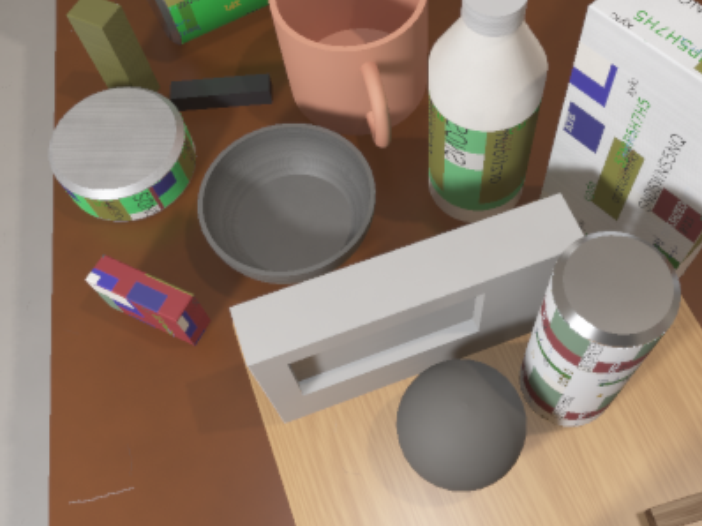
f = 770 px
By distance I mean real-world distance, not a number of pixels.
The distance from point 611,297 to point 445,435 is 10.5cm.
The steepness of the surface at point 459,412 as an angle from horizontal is 6°.
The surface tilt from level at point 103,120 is 0°.
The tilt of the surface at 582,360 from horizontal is 90°.
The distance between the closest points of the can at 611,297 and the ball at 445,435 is 1.0cm.
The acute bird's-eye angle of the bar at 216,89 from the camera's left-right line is 3°.
